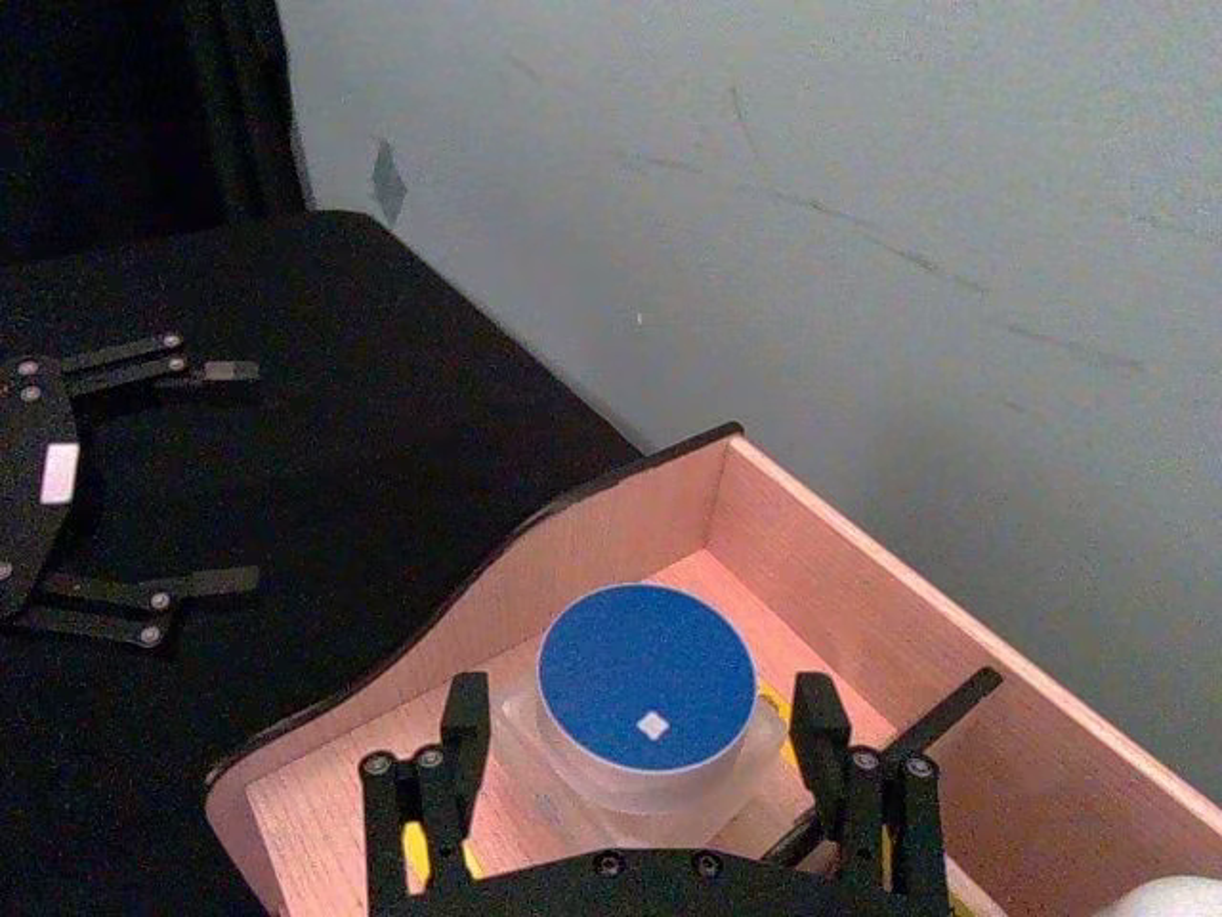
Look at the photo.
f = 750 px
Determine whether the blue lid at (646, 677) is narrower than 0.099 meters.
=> yes
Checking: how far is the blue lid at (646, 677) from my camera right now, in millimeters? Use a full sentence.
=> Along the camera's viewing axis, the blue lid at (646, 677) is 173 millimeters out.
